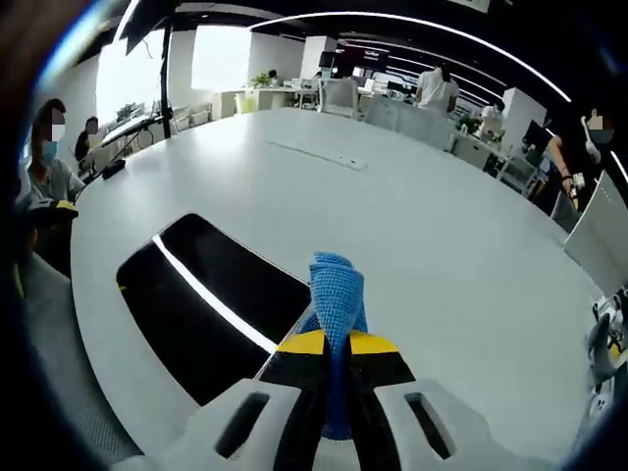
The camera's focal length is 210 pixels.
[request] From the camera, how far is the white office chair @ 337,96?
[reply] 169.6 cm.
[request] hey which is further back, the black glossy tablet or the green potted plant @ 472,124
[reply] The green potted plant.
